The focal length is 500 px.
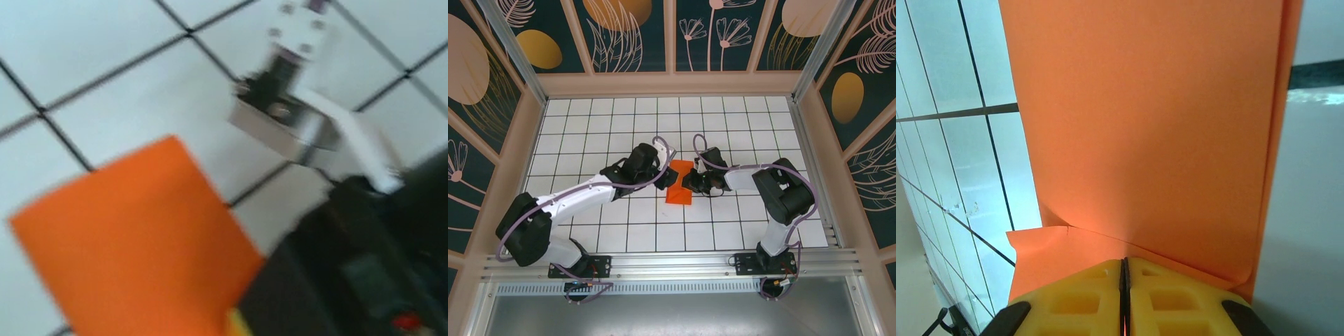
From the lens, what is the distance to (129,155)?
262mm

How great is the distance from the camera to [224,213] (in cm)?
25.5

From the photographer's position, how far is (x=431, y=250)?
15.5 centimetres

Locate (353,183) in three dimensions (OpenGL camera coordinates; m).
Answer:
(0.039, -0.005, -0.149)

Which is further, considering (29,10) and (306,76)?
(29,10)

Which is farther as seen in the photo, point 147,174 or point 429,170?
point 147,174

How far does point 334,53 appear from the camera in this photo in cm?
32.1

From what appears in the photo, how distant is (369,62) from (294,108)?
156 mm

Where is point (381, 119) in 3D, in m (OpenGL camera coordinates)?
(0.096, 0.029, -0.302)

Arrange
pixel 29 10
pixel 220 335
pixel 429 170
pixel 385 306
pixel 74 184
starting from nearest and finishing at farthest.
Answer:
pixel 385 306, pixel 429 170, pixel 220 335, pixel 74 184, pixel 29 10

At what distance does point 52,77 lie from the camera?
0.277 m

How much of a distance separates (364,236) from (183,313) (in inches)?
4.41

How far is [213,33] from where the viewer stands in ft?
1.021

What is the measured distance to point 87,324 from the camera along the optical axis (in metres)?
0.218

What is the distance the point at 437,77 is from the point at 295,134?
0.603ft

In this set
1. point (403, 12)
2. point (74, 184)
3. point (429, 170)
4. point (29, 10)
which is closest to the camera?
point (429, 170)

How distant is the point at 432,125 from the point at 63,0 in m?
0.233

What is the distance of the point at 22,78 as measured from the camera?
27.4 centimetres

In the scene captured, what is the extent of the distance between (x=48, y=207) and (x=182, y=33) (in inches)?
5.24

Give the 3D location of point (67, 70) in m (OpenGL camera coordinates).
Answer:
(-0.085, 0.052, -0.281)

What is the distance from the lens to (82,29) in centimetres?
29.6

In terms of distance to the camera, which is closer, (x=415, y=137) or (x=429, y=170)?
(x=429, y=170)

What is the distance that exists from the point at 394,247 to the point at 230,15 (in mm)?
219
